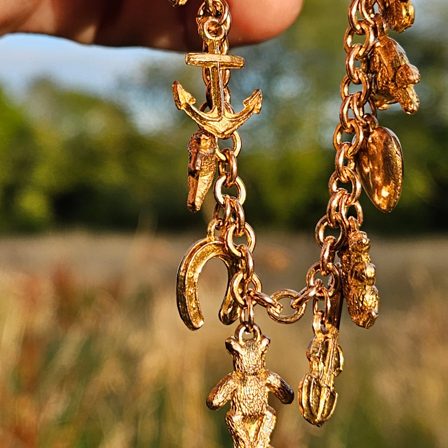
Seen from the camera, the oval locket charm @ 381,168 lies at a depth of 12.3 centimetres.
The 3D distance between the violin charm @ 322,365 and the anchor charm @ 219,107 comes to 4.3 centimetres.
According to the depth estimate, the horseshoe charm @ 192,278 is 12.0 centimetres from the camera.
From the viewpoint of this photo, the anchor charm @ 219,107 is 12.0 centimetres away.
